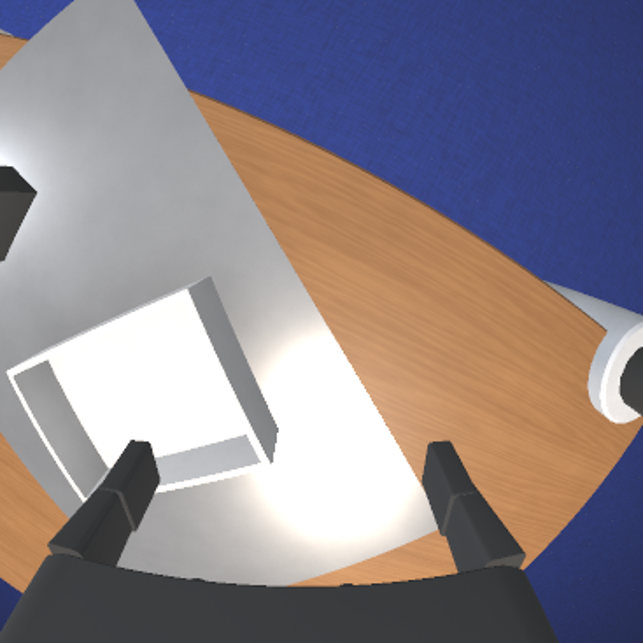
What's the distance to point (300,346) from the camera position (inches)? Reply in plain English.
Answer:
9.7 inches or so.
Measure how far point (172,330) and the tray located at (151,395) are from each other. Give it in inches. Reply in plain English.
Answer:
~2.1 inches
is point (423,109) more distant from the lens than the tray located at (151,395)
Answer:
yes
Between point (132,177) and point (197,428), which is further from where the shot was taken? Reply in plain English.
Answer:
It would be point (197,428).
Depth of point (172,330) from the viewer (inches)? Reply in plain English.
Answer:
Around 9.4 inches.
is point (69,444) closer than 20 inches to the camera
Answer:
yes
distance camera point (328,254)
Give it in inches. Reply in plain English.
Answer:
Looks like 9.1 inches.
Estimate how far point (197,428) lies from point (328,254) in the physical scene. Give it in inches. Reply in plain English.
Answer:
That's roughly 6.0 inches.
